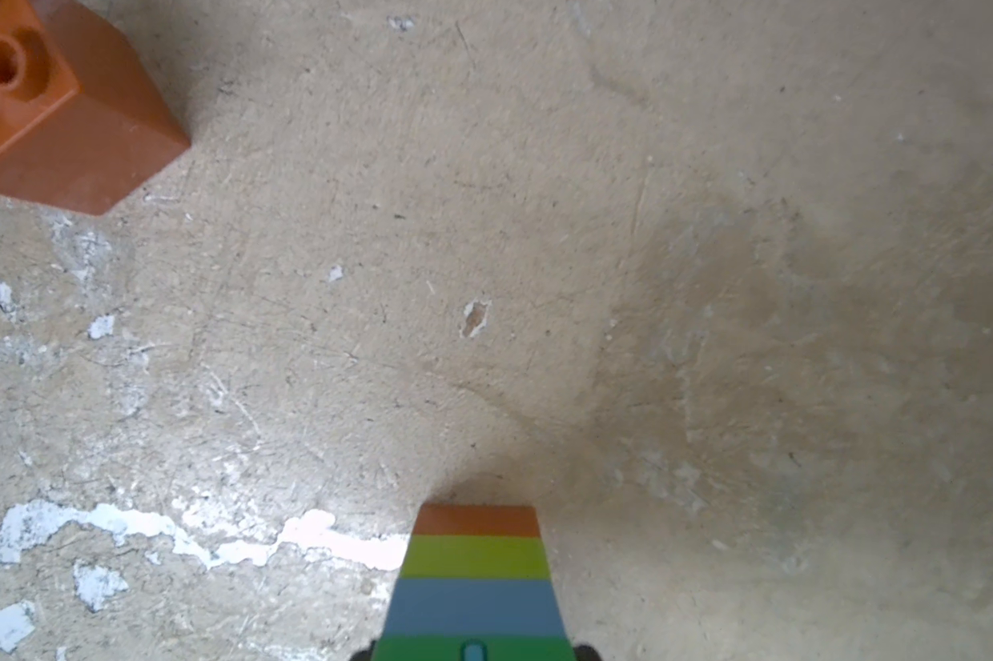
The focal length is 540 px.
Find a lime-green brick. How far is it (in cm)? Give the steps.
Position in the image: (440, 557)
Edge pixels: (406, 556), (545, 557)
Size in pixels = √((545 − 406)² + (557 − 556)²) = 139 px
True size ≈ 3.1 cm
Distance from the camera = focal length × true size ÷ size in pixels = 540 × 3.1 ÷ 139 = 12.0 cm
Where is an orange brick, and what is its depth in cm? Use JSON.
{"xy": [29, 97], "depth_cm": 10.0}
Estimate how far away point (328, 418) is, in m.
0.146
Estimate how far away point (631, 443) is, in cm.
14.4
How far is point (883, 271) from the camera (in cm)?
13.7
